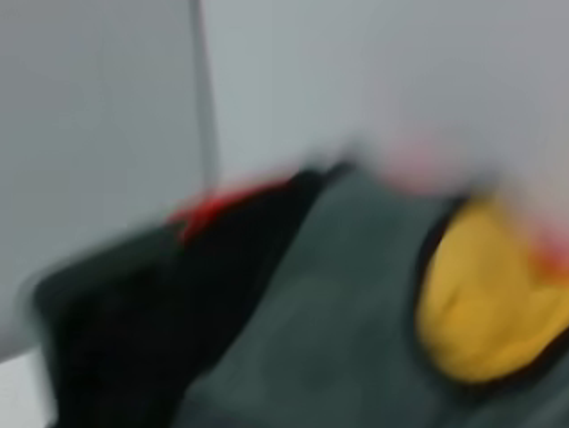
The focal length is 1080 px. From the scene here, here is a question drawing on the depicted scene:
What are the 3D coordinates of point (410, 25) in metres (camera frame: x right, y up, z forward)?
(0.076, 0.113, 0.671)

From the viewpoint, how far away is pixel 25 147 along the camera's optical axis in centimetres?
82.5

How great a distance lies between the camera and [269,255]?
0.586 metres

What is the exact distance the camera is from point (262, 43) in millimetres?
811

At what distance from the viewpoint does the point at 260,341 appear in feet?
1.804

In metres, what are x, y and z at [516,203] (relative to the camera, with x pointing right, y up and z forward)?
(0.133, 0.006, 0.643)

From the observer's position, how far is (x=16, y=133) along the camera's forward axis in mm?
816

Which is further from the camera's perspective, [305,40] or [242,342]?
[305,40]

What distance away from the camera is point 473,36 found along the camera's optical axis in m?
0.627

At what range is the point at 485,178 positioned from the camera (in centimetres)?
65.9

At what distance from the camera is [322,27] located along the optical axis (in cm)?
74.7

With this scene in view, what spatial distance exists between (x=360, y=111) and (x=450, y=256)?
19.7 centimetres

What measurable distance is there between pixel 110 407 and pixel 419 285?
0.171 m

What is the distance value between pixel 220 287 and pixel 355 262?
2.83 inches

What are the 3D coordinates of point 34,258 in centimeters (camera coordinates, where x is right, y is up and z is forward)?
(-20.3, -3.6, 86.9)

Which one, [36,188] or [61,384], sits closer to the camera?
[61,384]

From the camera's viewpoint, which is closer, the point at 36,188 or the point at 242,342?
the point at 242,342

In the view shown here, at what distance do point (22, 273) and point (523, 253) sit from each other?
0.432 m

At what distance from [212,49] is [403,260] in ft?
1.159

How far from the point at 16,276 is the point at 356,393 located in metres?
0.413

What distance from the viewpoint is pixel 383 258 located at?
0.571 metres
